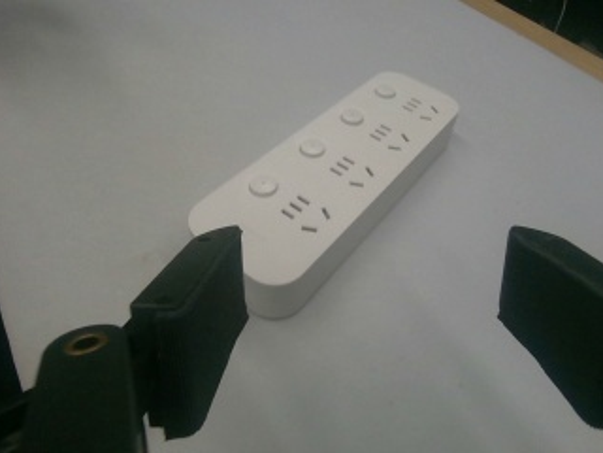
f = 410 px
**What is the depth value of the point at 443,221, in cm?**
About 25.6 centimeters.

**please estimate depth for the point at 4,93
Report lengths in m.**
About 0.304 meters.

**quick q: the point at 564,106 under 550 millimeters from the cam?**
Yes.

